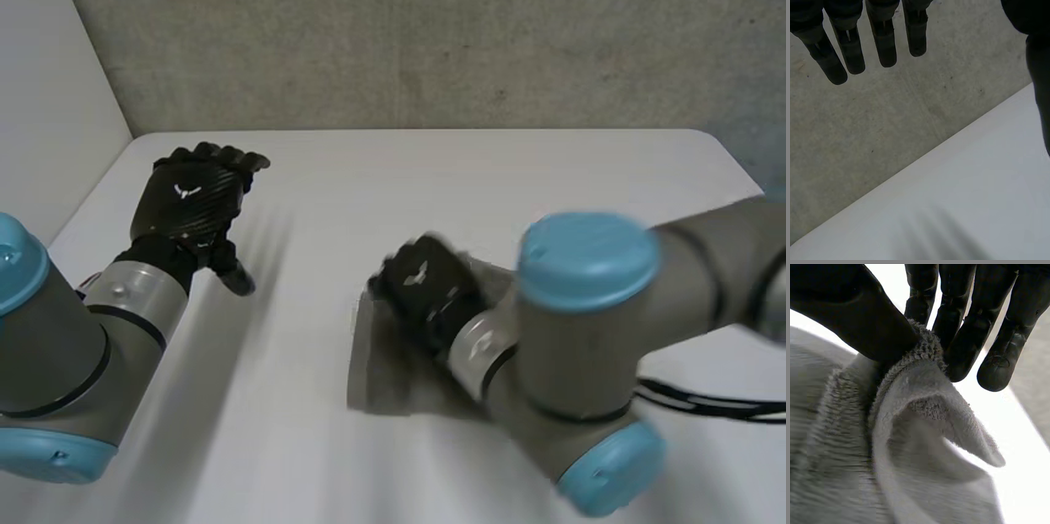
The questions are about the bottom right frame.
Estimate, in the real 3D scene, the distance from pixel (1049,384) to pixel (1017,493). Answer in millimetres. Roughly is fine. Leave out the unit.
351
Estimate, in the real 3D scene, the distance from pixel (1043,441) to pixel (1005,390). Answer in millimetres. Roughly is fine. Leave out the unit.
174
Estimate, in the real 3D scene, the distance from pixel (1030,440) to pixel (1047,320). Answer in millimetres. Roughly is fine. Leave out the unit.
360
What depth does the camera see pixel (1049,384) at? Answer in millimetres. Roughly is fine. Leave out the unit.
594
